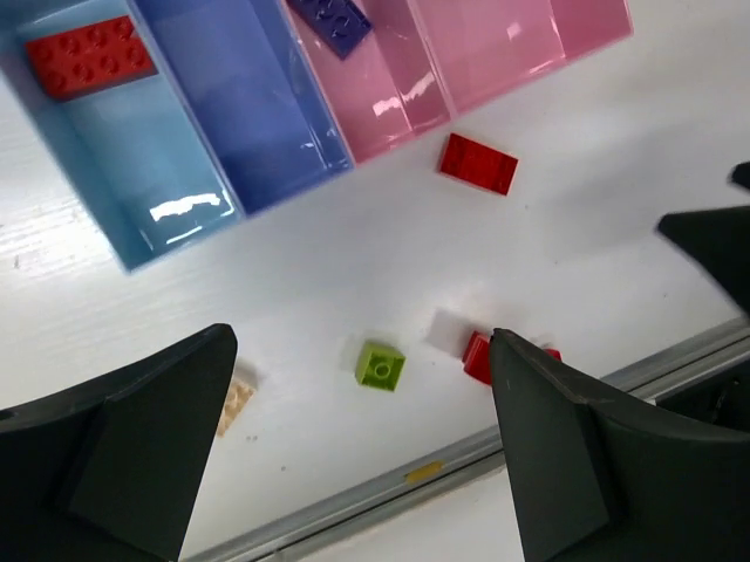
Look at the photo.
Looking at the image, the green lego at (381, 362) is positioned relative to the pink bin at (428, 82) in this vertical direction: down.
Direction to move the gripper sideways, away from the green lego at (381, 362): left.
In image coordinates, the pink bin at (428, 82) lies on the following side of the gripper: right.
